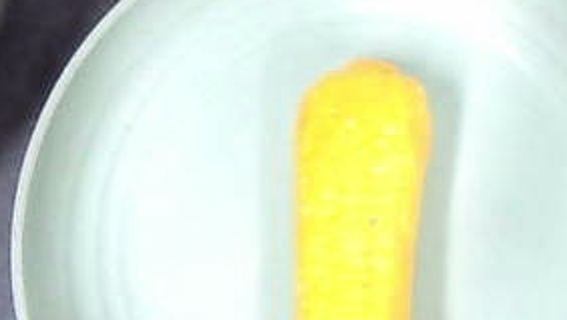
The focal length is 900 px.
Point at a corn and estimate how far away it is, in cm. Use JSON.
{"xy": [364, 113], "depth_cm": 25.5}
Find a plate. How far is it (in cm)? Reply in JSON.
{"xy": [561, 254], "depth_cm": 28.3}
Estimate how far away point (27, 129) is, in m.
0.302
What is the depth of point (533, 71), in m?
0.290
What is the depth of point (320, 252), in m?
0.249
